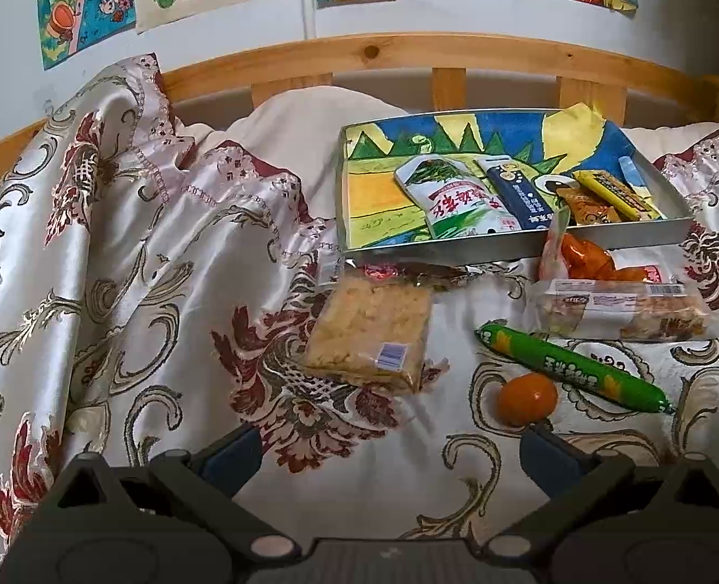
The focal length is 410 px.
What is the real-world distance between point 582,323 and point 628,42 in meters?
0.592

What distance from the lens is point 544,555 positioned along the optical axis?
5.0cm

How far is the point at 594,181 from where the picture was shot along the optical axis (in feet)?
1.194

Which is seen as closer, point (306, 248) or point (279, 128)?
point (306, 248)

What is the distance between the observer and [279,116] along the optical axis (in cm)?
47.2

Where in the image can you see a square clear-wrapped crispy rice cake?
(369, 331)

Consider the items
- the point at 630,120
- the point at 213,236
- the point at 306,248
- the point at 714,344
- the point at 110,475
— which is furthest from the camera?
the point at 630,120

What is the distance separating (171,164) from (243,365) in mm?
262

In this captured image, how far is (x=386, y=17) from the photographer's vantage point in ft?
1.686

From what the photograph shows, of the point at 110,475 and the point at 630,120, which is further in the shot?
the point at 630,120

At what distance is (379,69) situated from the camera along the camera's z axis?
1.656 feet

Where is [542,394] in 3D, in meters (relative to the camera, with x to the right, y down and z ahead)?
(0.101, 0.055, 0.202)

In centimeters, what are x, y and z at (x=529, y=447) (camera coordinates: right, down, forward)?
(5.5, 5.0, 11.6)

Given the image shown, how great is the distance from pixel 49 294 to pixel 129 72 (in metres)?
0.375

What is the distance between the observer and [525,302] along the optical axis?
0.291m

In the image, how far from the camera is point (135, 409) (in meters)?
0.184

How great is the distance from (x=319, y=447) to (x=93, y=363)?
18.6 centimetres

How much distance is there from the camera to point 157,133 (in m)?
0.457

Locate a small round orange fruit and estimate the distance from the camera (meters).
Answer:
[527,399], 0.202 meters
